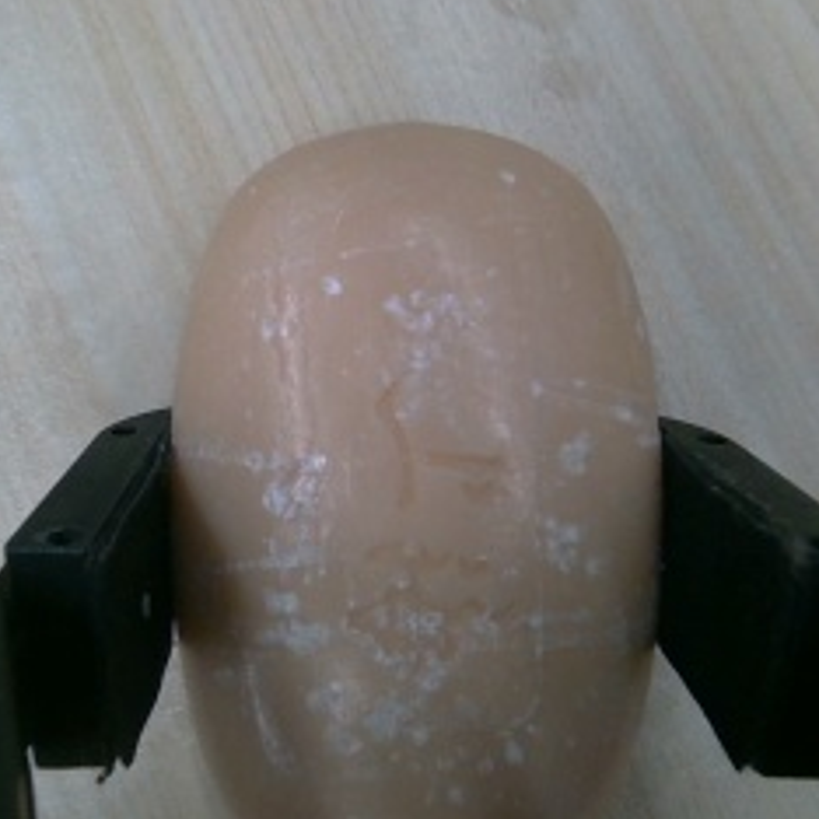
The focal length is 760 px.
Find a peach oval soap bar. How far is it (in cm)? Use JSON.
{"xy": [418, 481], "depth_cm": 7.0}
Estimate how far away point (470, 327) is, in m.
0.072
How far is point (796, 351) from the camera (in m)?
0.112
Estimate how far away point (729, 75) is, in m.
0.111
